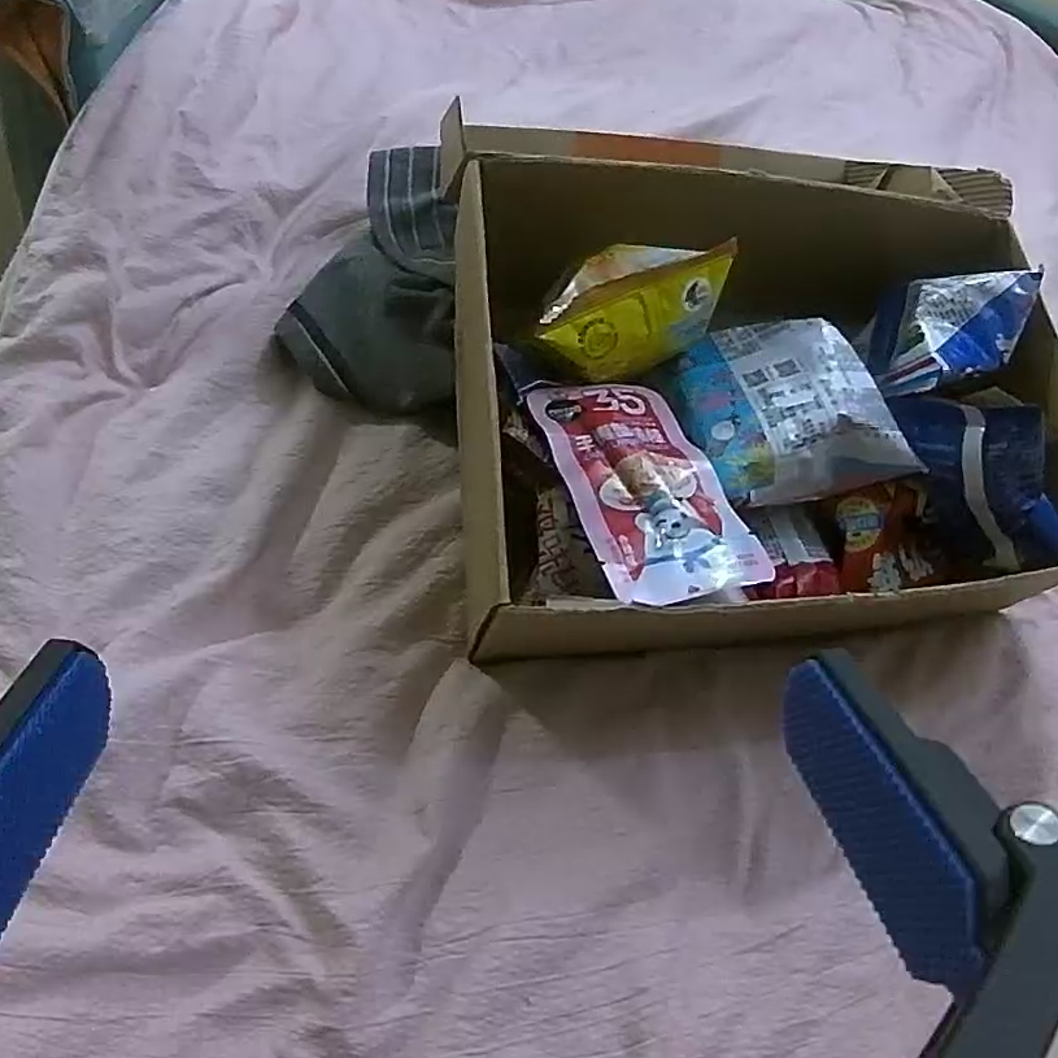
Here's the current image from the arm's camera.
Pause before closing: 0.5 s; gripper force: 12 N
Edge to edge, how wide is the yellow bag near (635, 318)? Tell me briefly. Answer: Close to 0.054 m.
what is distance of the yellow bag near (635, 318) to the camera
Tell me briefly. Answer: Estimated at 0.305 m.
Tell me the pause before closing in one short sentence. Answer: The pause before closing is 0.5 s.
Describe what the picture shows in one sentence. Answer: An open cardboard box full of colourful snack packets sits on a rumpled pink sheet beside a grey garment, with two blue-padded gripper jaws in the foreground.
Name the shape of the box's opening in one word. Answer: Rectangular
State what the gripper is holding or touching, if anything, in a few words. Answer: Nothing, it is empty
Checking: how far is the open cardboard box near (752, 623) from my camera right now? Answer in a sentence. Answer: The camera is 0.255 m from the open cardboard box near (752, 623).
